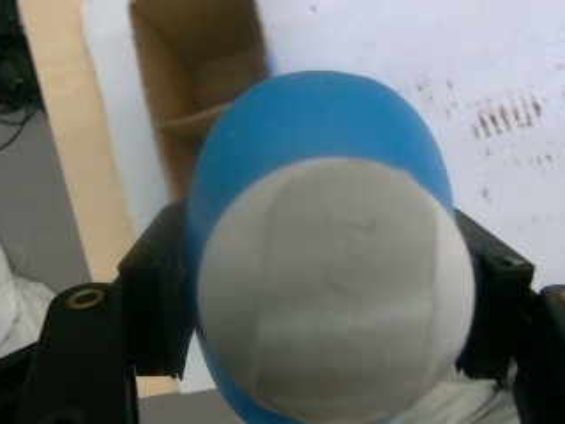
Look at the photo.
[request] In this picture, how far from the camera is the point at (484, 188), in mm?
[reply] 429 millimetres.
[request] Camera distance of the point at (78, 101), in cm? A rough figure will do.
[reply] 49 centimetres.
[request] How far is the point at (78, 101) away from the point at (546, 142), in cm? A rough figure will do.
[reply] 56 centimetres.
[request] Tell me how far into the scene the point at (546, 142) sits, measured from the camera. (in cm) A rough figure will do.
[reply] 42 centimetres.
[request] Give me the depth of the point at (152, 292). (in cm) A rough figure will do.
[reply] 7 centimetres.
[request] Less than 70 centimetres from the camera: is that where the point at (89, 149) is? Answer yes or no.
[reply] Yes.
